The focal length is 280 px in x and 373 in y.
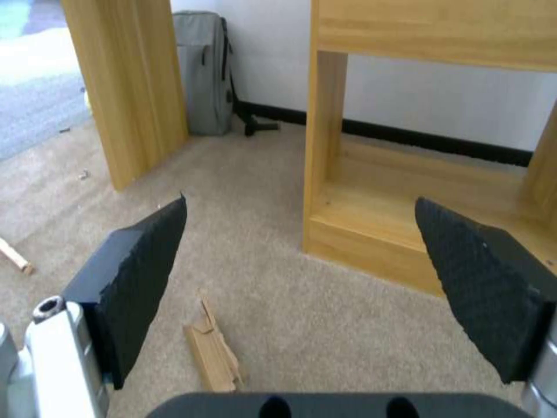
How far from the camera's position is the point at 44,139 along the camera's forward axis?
4.014 ft

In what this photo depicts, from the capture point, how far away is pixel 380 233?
647 mm

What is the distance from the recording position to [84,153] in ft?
3.725

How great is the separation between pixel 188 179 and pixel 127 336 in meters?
0.956

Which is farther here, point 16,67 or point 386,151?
point 16,67

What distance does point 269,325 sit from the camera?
1.953 feet

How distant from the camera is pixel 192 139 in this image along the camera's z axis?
1.208 metres

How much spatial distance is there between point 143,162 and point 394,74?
96.7 centimetres

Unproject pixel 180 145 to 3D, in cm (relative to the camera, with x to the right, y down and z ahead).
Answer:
(-41.0, -19.6, 116.9)

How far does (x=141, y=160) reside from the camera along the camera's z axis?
101.0cm

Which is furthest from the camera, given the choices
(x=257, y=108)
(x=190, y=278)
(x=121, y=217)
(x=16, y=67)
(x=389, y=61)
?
(x=16, y=67)

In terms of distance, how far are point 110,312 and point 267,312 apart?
0.566m

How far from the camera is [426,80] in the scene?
1030 millimetres

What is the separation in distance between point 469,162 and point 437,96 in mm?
217

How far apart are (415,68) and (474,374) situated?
812mm

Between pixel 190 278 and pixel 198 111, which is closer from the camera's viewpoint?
pixel 190 278

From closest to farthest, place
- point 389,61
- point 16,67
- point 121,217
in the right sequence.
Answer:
point 121,217 → point 389,61 → point 16,67

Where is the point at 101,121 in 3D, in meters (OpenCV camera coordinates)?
(-0.539, -0.197, 0.849)

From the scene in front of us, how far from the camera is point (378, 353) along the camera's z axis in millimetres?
550

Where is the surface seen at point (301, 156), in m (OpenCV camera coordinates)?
(0.088, -0.150, 1.089)

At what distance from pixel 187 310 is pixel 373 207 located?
483 millimetres

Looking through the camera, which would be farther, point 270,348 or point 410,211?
point 410,211

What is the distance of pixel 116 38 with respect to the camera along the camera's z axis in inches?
33.41
